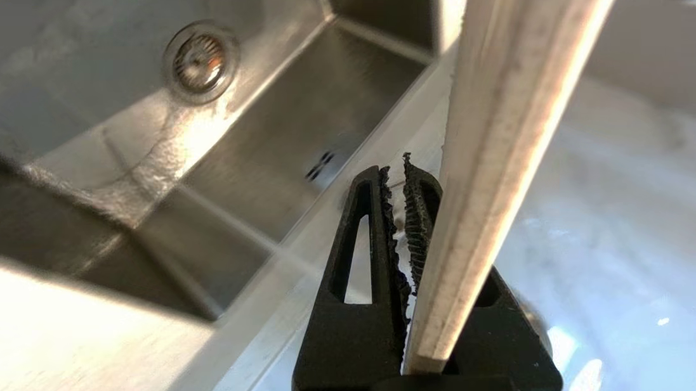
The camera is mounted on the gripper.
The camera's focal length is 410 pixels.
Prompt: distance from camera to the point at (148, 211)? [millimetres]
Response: Its depth is about 598 millimetres.

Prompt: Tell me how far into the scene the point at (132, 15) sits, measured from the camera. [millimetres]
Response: 459 millimetres from the camera.

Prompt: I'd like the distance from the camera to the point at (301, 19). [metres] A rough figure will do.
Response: 0.66 metres from the camera.

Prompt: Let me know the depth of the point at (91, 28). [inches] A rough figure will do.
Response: Close to 17 inches.

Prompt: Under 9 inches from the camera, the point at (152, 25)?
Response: No

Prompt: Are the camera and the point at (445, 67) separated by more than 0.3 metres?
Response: Yes

